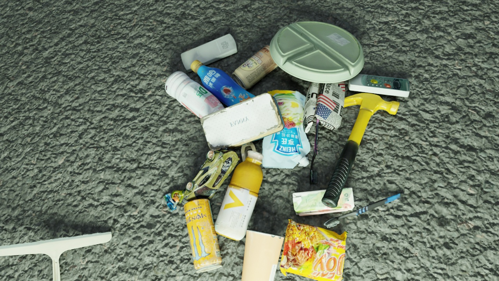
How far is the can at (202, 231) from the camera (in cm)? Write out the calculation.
Edges: (195, 199), (209, 270)
Physical span ≈ 15.5 cm
Span in pixels = √((209 - 195)² + (270 - 199)²) = 72 px
Focal length ≈ 360 px
Depth = focal length · physical span / span in pixels = 360 · 15.5 / 72 = 77.5 cm
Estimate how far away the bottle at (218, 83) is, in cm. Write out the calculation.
Edges: (191, 62), (241, 101)
Physical span ≈ 15.5 cm
Span in pixels = √((241 - 191)² + (101 - 62)²) = 63 px
Depth = focal length · physical span / span in pixels = 360 · 15.5 / 63 = 88.6 cm
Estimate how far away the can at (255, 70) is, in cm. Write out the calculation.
Edges: (234, 79), (270, 52)
Physical span ≈ 11.1 cm
Span in pixels = √((270 - 234)² + (79 - 52)²) = 45 px
Depth = focal length · physical span / span in pixels = 360 · 11.1 / 45 = 88.8 cm
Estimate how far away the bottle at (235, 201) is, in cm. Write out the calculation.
Edges: (256, 151), (227, 238)
Physical span ≈ 19.5 cm
Span in pixels = √((256 - 227)² + (238 - 151)²) = 92 px
Depth = focal length · physical span / span in pixels = 360 · 19.5 / 92 = 76.3 cm
